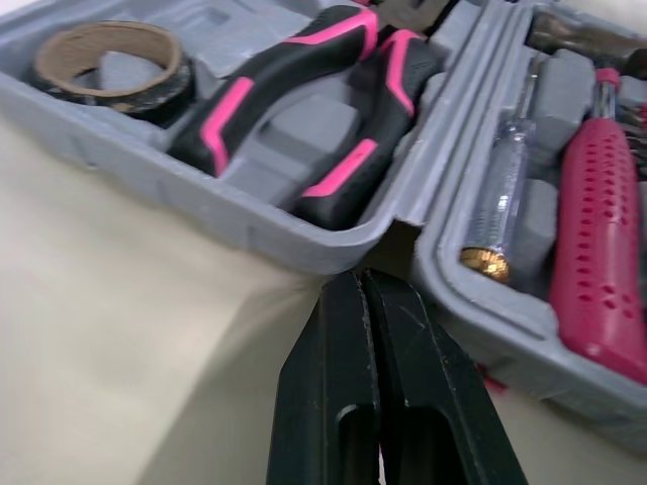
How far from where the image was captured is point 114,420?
0.074 metres

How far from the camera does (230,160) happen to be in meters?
0.103

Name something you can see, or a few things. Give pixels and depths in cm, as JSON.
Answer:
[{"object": "tool case", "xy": [152, 172], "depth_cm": 9.0}]

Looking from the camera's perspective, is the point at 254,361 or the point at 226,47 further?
the point at 226,47

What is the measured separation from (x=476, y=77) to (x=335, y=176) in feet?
0.249

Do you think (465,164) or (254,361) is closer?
(254,361)

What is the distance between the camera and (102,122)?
3.61 inches

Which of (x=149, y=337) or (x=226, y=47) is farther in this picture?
(x=226, y=47)

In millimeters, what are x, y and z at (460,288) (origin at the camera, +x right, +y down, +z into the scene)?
(27, 9, 80)

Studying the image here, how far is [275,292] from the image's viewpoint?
0.094 m

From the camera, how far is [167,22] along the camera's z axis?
135 mm

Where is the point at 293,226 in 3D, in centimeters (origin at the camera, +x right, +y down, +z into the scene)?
(-0.7, -0.3, 8.3)

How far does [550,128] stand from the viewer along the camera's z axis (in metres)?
0.135

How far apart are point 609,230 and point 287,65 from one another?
0.328 ft

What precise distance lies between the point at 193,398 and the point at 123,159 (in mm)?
56

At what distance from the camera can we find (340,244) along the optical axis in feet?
0.268

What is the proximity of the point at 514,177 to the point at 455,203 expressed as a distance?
28 mm

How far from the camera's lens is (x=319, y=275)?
9.7 cm
